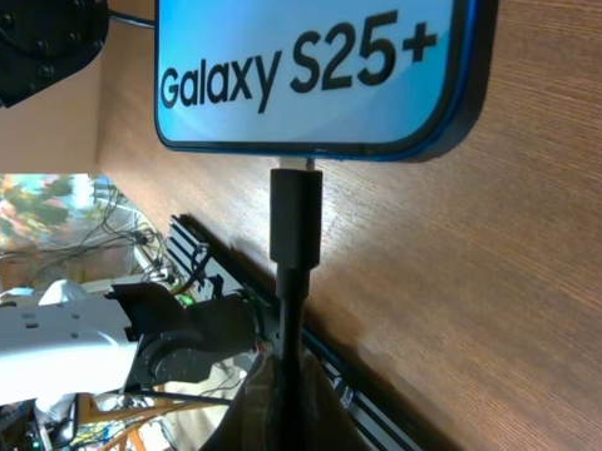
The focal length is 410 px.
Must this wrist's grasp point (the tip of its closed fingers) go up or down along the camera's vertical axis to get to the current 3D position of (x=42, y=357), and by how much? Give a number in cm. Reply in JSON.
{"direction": "down", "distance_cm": 5.4}

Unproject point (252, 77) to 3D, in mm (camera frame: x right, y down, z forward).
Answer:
(-9, -27, 72)

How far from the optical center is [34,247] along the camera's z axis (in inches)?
106.50

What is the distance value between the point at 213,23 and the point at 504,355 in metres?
0.28

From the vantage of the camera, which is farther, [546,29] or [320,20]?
[546,29]

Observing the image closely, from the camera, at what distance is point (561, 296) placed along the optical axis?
0.818 feet

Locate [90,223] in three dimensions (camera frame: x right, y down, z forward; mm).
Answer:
(-1480, -14, 2827)

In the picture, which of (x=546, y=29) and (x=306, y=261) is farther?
(x=546, y=29)

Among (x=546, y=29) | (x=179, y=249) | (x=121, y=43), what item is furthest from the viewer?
(x=121, y=43)

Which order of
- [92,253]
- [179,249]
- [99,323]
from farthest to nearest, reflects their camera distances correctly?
[92,253] > [179,249] > [99,323]

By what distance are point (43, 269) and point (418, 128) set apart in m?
3.21

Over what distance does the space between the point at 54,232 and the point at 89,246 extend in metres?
0.24

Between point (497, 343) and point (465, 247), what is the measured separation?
68 mm

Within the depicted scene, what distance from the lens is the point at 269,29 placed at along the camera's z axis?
6.9cm

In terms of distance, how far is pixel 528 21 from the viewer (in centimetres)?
24.9

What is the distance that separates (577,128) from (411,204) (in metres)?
0.12

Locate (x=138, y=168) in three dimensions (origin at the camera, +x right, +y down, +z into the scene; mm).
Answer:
(-268, -94, 664)

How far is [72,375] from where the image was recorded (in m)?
0.28

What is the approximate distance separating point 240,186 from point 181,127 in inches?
15.18

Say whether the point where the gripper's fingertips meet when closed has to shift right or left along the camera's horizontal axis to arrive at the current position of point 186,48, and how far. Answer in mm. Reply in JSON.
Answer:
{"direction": "left", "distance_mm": 22}

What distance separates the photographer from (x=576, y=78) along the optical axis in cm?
23.4

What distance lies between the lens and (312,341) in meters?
0.39

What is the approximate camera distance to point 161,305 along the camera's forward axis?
0.35 metres

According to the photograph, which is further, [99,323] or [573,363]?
[99,323]

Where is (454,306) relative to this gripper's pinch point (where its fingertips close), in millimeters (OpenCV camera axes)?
(114, 24, 204)

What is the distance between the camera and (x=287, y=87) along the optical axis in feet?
0.22

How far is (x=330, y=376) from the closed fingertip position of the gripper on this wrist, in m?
0.28
